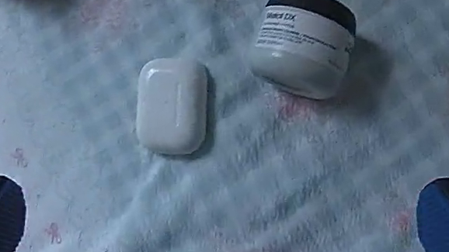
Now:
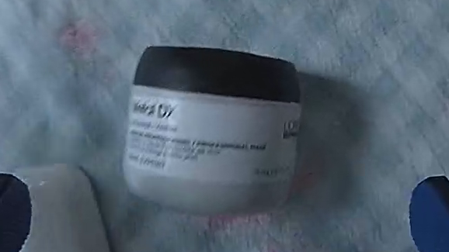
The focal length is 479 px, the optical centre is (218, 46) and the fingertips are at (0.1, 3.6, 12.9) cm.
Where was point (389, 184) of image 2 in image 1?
[395, 111]
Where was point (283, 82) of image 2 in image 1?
[350, 24]
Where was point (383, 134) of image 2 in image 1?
[396, 81]
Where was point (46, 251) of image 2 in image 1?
[161, 114]
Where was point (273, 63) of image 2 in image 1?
[348, 12]
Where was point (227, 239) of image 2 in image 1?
[288, 127]
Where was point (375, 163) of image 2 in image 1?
[388, 97]
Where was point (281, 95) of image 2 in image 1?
[348, 28]
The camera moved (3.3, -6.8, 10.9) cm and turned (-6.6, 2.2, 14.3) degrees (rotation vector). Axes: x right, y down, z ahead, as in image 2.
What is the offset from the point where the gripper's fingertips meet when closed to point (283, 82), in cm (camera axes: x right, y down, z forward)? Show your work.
In image 1: (350, 24)
Lens distortion: small
Without the rotation = (350, 24) rotated by (6.6, -2.2, -14.3) degrees = (316, -61)
Parallax in y = -61 - 82 = -143 px
Pixels from centre = -61 - 46 = -107 px
Depth = (focal length * move down - pixels from centre * move ahead) / parallax = (479 * (-6.8) - (-107) * 10.9) / (-143) = (-3257.2 - (-1166.3)) / (-143) = -2090.9 / (-143) = 14.6 cm
Right of the camera = (x - centre x) * depth / focal length = (283 - 218) * 14.6 / 479 = 2.0 cm
Down from the camera = (y - centre y) * depth / focal length = (82 - 46) * 14.6 / 479 = 1.1 cm
From the fingertips = (right, down, depth) - fingertips = (2.0, 1.1, 14.6) - (0.1, 3.6, 12.9) = (1.9, -2.5, 1.7) cm
Would the fingertips close on that exact spot? no
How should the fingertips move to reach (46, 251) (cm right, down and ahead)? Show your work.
In image 1: (161, 114)
Lens distortion: too large to triangulate
Depth by eye: about 17.2 cm
Right of the camera: about -7.0 cm
Down from the camera: about 8.3 cm
From the fingertips = (right, down, depth) - fingertips = (-7.0, 8.3, 17.2) - (0.1, 3.6, 12.9) = (-7.1, 4.7, 4.3) cm
Would the fingertips close on that exact spot? no
